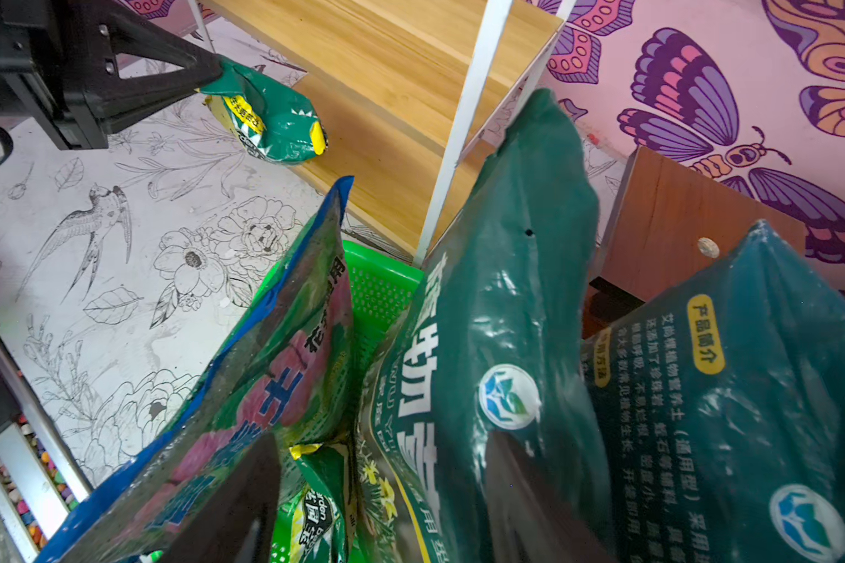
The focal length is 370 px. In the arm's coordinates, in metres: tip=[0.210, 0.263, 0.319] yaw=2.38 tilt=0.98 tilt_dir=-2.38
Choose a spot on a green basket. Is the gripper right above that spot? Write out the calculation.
Green basket: pixel (384, 282)
Going straight down, the gripper lands at: (368, 465)
Error right in the image: about 0.015 m
Error up in the image: about 0.150 m
Image right, in the arm's axes = (cos(yaw), sin(yaw)) = (cos(2.38), sin(2.38)) = (-0.724, 0.690)
Image up, in the arm's axes = (-sin(yaw), cos(yaw)) = (-0.690, -0.724)
Move = error right * image right + error up * image up = 0.015 * (-0.724, 0.690) + 0.150 * (-0.690, -0.724) = (-0.114, -0.098) m
Target = tip + move = (0.210, 0.263) + (-0.114, -0.098) = (0.096, 0.165) m
Length of the move = sqrt((-0.114)^2 + (-0.098)^2) = 0.150 m
Lined up (within 0.02 m)? 0.150 >= 0.02, so no
